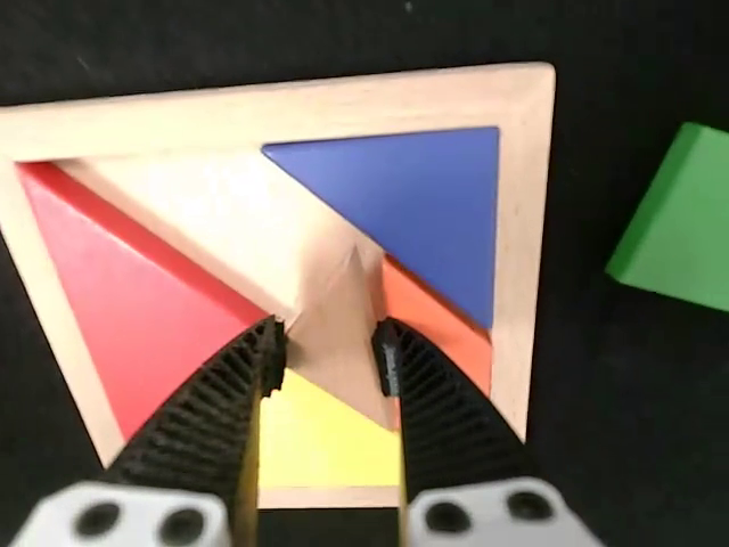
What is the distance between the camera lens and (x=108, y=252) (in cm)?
12.3

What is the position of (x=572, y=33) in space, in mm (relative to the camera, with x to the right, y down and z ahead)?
(38, -47, 102)

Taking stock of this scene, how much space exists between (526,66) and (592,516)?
0.14 metres

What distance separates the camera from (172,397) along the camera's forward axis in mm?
99

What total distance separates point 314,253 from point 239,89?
1.63 inches

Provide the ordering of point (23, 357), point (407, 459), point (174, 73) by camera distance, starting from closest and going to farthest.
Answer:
point (407, 459)
point (174, 73)
point (23, 357)

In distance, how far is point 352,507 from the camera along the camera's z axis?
16.6 cm

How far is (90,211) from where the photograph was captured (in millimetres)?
121

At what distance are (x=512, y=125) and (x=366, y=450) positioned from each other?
0.324ft

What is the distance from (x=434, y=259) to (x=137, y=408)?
0.308ft

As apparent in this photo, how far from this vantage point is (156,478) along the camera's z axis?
82mm

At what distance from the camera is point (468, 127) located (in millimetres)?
108

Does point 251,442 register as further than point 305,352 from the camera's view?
No

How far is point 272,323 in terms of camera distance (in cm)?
12.4

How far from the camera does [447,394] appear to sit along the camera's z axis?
0.10m

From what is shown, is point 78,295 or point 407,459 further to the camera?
point 78,295

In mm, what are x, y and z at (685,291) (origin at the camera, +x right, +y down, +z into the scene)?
(71, 4, 119)
